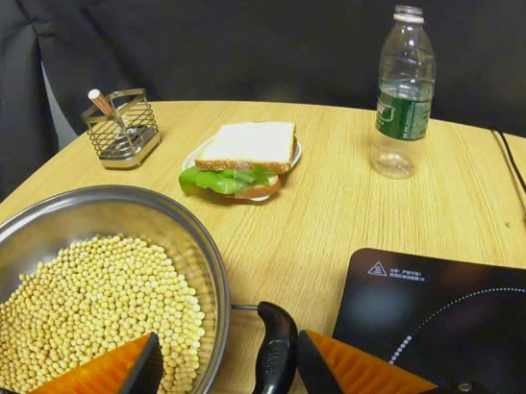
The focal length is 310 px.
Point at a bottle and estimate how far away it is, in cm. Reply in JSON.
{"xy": [409, 60], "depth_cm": 22.7}
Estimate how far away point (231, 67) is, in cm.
57.7
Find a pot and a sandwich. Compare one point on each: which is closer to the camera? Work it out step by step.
Pot: at (101, 210), depth ≈ 25.1 cm
Sandwich: at (242, 162), depth ≈ 31.6 cm
Comparison: 25.1 < 31.6
Closer: pot
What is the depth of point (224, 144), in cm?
34.7
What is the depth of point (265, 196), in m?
0.322
